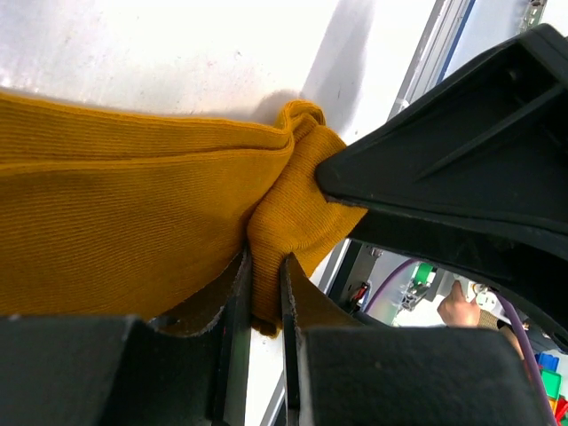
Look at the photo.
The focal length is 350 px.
Q: Quick check: how far is the spot at pixel (x=502, y=266) from the spot at pixel (x=252, y=192)?
(A) 19.2 cm
(B) 32.3 cm
(C) 11.4 cm
A: C
Q: which one is more distant the spot at pixel (x=410, y=391) or the spot at pixel (x=252, y=192)
(A) the spot at pixel (x=410, y=391)
(B) the spot at pixel (x=252, y=192)
A: B
Q: Could you estimate how far the spot at pixel (x=317, y=259) is from the camera?
(A) 7.1 cm
(B) 15.4 cm
(C) 3.3 cm
(D) 1.5 cm
A: B
Q: Say the depth of the spot at pixel (x=502, y=266).
(A) 29.0 cm
(B) 15.2 cm
A: B
Q: Is the spot at pixel (x=25, y=260) more remote from the camera than the spot at pixel (x=379, y=57)?
(A) No
(B) Yes
A: A
Q: Range to the spot at pixel (x=73, y=161)?
(A) 4.0 cm
(B) 2.1 cm
(C) 7.9 cm
A: C
